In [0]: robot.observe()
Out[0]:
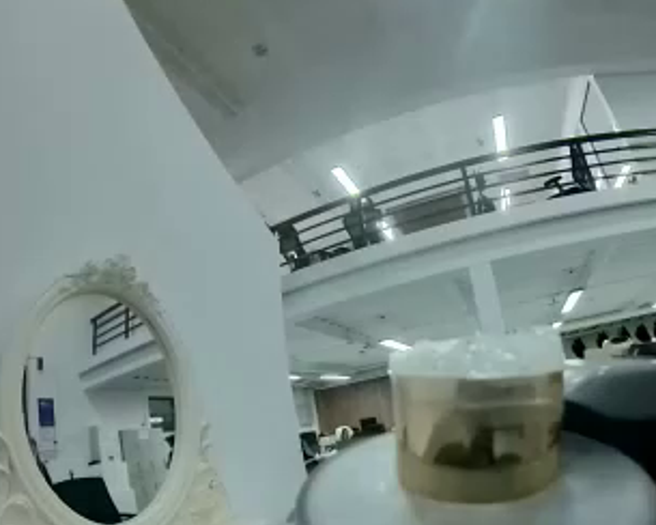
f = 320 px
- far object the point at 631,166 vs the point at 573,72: the point at 573,72
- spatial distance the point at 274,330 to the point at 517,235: 8 ft
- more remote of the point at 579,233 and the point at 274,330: the point at 579,233
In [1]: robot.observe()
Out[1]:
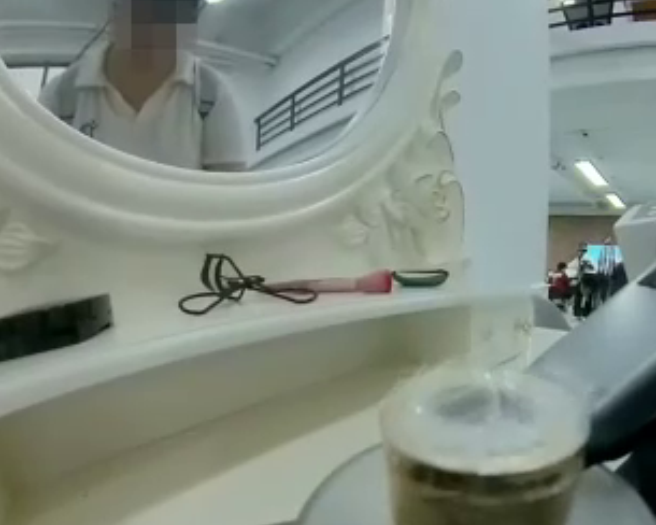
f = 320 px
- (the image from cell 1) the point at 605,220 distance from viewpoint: 10 ft
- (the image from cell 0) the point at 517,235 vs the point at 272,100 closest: the point at 517,235
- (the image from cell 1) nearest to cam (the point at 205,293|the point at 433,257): the point at 205,293
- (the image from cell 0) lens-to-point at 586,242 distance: 8 ft
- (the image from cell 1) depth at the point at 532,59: 2 ft
